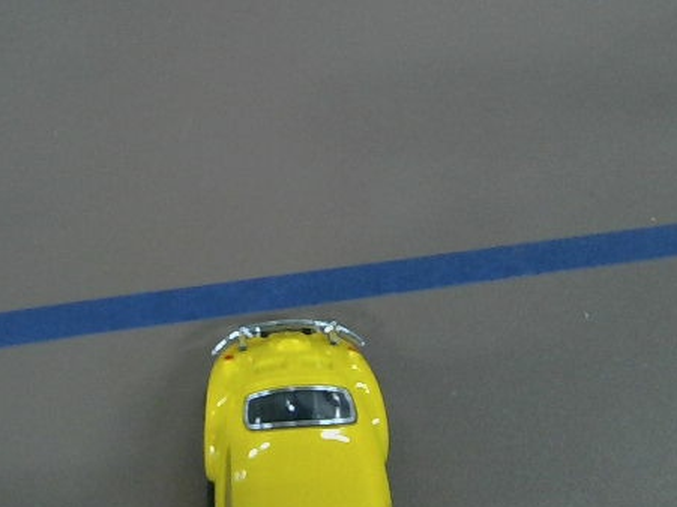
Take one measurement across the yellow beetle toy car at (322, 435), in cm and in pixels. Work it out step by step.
True size ≈ 4.4 cm
Edges: (204, 435), (388, 435)
Size in the image = 388 − 204 = 184 px
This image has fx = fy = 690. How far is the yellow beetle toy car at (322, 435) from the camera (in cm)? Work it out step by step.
Distance from the camera = focal length × true size ÷ size in the image = 690 × 4.4 ÷ 184 = 16.5 cm
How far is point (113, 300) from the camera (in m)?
0.20
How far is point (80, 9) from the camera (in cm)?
23.5
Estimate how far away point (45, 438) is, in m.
0.19
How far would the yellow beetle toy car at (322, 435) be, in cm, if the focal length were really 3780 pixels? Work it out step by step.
Distance from the camera = focal length × true size ÷ size in the image = 3780 × 4.4 ÷ 184 = 90.4 cm
